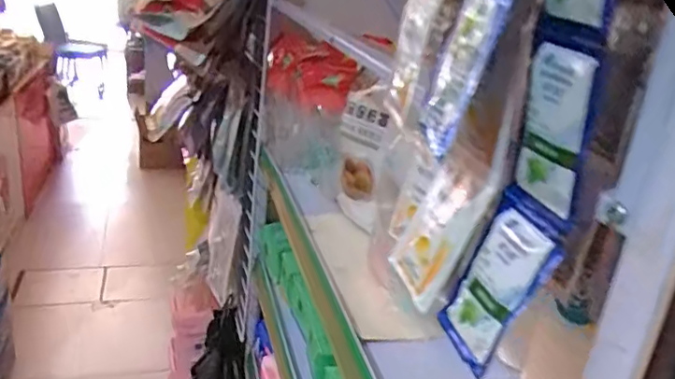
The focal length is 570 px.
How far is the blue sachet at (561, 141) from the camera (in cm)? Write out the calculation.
Endpoints: (570, 48), (541, 203)
Physical span: about 5.9 cm
Apparent span = sqrt((570 - 541)^2 + (203 - 48)^2) = 158 px
Distance = focal length * physical span / apparent span = 570 * 5.9 / 158 = 21.3 cm
